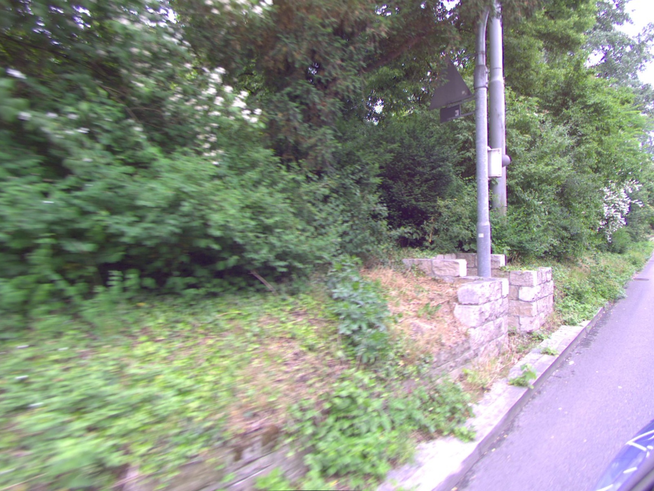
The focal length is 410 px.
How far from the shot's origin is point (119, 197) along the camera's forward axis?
265cm

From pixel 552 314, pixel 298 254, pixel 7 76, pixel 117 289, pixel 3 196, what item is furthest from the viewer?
pixel 552 314

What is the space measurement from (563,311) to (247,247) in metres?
6.65

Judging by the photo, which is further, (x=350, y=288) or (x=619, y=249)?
(x=619, y=249)

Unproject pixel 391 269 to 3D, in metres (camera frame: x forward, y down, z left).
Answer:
(5.34, 0.29, -0.84)

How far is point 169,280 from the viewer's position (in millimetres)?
2928

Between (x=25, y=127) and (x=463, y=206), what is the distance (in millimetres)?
6725

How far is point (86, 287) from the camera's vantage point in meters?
2.82

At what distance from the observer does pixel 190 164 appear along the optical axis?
305cm

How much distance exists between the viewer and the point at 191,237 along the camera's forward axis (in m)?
3.25

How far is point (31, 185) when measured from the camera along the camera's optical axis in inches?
102

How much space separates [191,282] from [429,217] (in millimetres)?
5250

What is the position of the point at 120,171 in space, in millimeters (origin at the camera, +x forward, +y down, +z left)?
(2971, -529, 1536)

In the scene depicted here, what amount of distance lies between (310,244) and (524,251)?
616 cm

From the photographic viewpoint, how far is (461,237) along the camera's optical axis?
7407 millimetres

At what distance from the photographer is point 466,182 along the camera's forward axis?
7818 mm

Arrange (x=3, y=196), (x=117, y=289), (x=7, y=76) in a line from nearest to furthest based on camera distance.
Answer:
(x=7, y=76)
(x=3, y=196)
(x=117, y=289)

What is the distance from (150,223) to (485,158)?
506 cm

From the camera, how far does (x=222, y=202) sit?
9.71 feet

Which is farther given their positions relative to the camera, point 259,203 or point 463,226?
point 463,226

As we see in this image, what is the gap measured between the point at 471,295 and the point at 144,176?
3678 millimetres

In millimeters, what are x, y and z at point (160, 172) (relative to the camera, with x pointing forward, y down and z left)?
(2879, -506, 1200)
